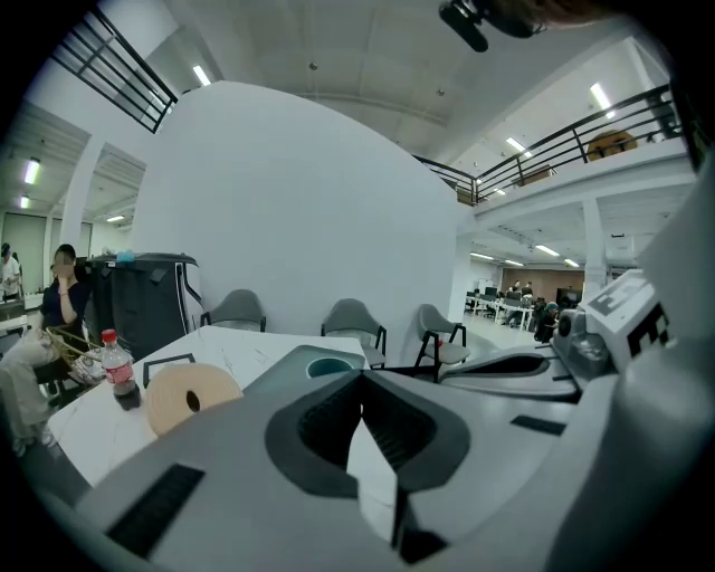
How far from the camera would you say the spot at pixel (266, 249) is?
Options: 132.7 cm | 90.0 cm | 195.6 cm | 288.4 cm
132.7 cm

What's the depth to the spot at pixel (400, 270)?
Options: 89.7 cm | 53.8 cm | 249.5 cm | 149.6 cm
149.6 cm

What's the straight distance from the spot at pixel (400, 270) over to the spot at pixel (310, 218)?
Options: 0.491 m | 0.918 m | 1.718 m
0.918 m

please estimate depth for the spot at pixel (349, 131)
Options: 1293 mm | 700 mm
1293 mm

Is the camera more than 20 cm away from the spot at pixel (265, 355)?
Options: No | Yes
Yes

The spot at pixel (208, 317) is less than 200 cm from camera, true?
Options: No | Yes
Yes

